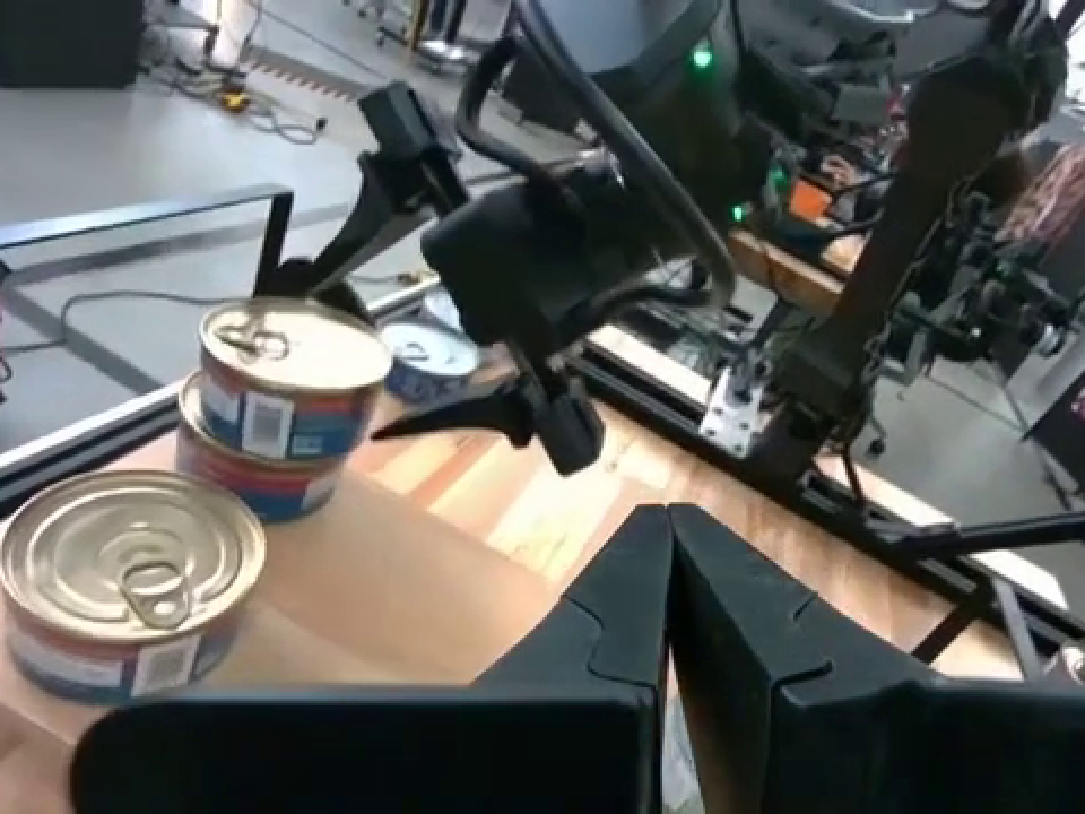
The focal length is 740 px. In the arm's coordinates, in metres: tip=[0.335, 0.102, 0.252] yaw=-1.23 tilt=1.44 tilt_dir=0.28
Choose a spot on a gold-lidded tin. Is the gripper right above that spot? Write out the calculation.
Gold-lidded tin: at (132, 550)
Where the gripper would land: below the image
Error right in the image ≈ -0.133 m
Error up in the image ≈ 0.131 m
Image right, in the arm's axes = (cos(yaw), sin(yaw)) = (cos(-1.23), sin(-1.23)) = (0.334, -0.942)
Image up, in the arm's axes = (-sin(yaw), cos(yaw)) = (0.942, 0.334)
Move = error right · image right + error up · image up = -0.133 · (0.334, -0.942) + 0.131 · (0.942, 0.334) = (0.079, 0.169) m
Goal = tip + move = (0.335, 0.102) + (0.079, 0.169) = (0.414, 0.271) m
Length of the move = √(0.079² + 0.169²) = 0.187 m
Lined up (within 0.02 m)? 0.187 ≥ 0.02, so no
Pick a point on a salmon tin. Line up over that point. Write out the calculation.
Salmon tin: at (292, 358)
Where the gripper would land: below the image
Error right in the image ≈ -0.117 m
Error up in the image ≈ 0.227 m
Image right, in the arm's axes = (cos(yaw), sin(yaw)) = (cos(-1.23), sin(-1.23)) = (0.334, -0.942)
Image up, in the arm's axes = (-sin(yaw), cos(yaw)) = (0.942, 0.334)
Move = error right · image right + error up · image up = -0.117 · (0.334, -0.942) + 0.227 · (0.942, 0.334) = (0.175, 0.186) m
Goal = tip + move = (0.335, 0.102) + (0.175, 0.186) = (0.510, 0.288) m
Length of the move = √(0.175² + 0.186²) = 0.255 m
Already lined up (within 0.02 m)? 0.255 ≥ 0.02, so no
